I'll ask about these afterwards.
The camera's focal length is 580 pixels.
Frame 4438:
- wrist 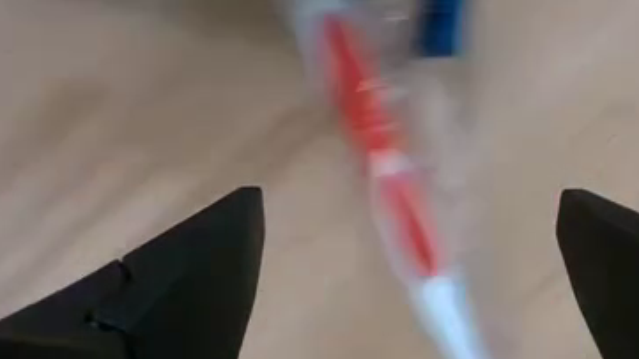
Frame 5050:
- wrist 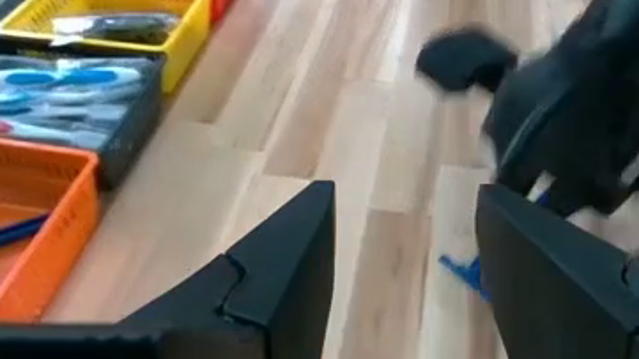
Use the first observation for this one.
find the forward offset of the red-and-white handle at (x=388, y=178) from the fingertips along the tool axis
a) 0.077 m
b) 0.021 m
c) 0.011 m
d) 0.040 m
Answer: d
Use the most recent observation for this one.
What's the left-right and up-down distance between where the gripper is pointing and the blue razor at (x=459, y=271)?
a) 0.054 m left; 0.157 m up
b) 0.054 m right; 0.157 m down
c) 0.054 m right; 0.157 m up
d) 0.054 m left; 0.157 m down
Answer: b
